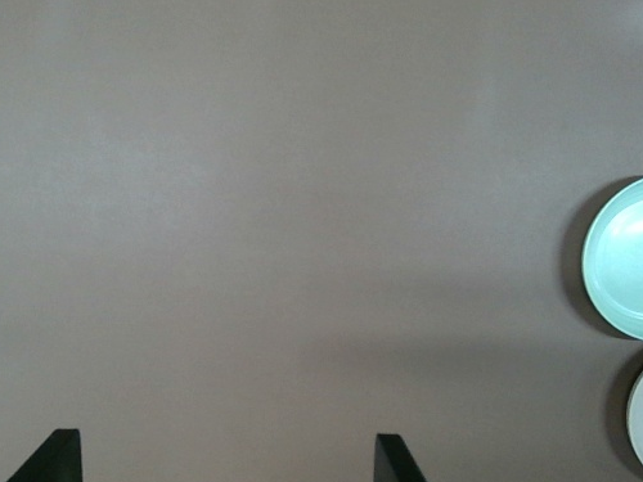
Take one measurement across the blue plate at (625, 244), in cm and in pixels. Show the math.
Physical size ≈ 16.7 cm
Edge pixels: (624, 189), (624, 332)
Apparent size = 332 - 189 = 143 px
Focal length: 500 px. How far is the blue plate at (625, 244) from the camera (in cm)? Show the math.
Depth = focal length × physical size / apparent size = 500 × 16.7 / 143 = 58.4 cm
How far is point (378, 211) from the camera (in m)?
0.603
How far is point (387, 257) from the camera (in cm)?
60.7
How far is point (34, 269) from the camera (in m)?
0.624
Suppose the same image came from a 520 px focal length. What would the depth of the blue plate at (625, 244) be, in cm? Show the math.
Depth = focal length × physical size / apparent size = 520 × 16.7 / 143 = 60.7 cm
